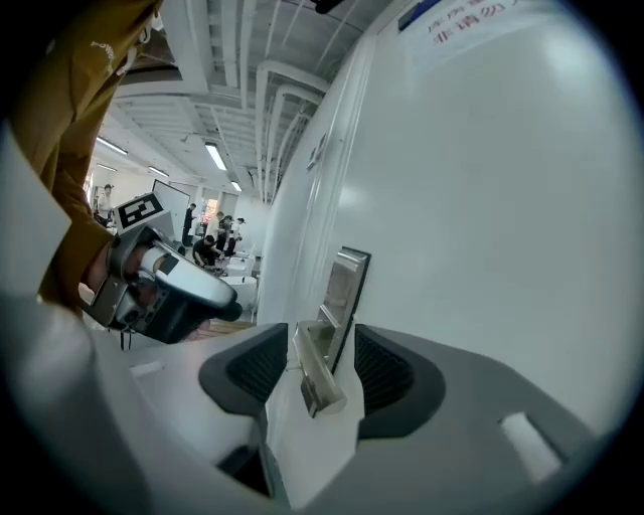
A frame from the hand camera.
The estimated depth of the plate @ column 346, row 288 from the camera is 7.7 inches.
From the viewpoint of this photo, the spot at column 327, row 344 is 7.8 inches away.
Measured in 3D, the distance from the spot at column 347, row 123 to the plate @ column 346, row 288 is 16.3 inches.
The camera is separated from the spot at column 348, row 312 by 7.3 inches.
Of the two, the spot at column 347, row 243 and the spot at column 321, row 197, the farther is the spot at column 321, row 197.
As the crow flies, the spot at column 327, row 344 to the spot at column 348, row 312 is 2.5 inches.
Relative to the camera, the spot at column 453, row 292 sits at a depth of 3.4 inches.
Seen from the camera, the spot at column 458, row 252 lies at a depth of 3.5 inches.
